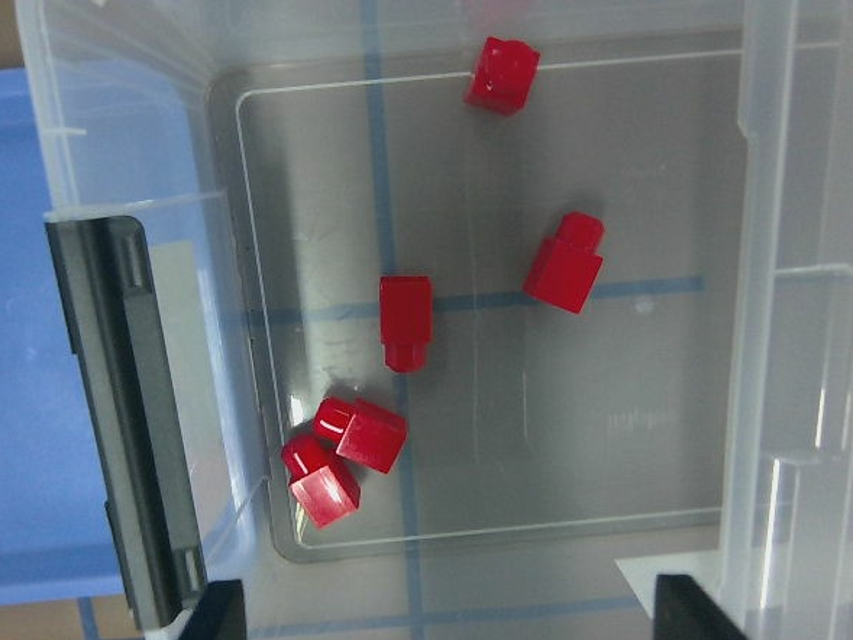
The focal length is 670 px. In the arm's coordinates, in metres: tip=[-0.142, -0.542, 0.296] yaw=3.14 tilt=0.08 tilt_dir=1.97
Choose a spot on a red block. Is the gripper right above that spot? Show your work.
Red block: at (368, 433)
Going straight down, the gripper lands at: (402, 367)
Error right in the picture ≈ -0.022 m
Error up in the picture ≈ -0.040 m
Picture right, in the arm's axes = (cos(yaw), sin(yaw)) = (cos(3.14), sin(3.14)) = (-1.000, 0.002)
Picture up, in the arm's axes = (-sin(yaw), cos(yaw)) = (-0.002, -1.000)
Move = error right × picture right + error up × picture up = -0.022 × (-1.000, 0.002) + (-0.040) × (-0.002, -1.000) = (0.022, 0.040) m
Goal = tip + move = (-0.142, -0.542) + (0.022, 0.040) = (-0.120, -0.502) m
Length of the move = √(0.022² + 0.040²) = 0.046 m
Lined up (within 0.02 m)? 0.046 ≥ 0.02, so no
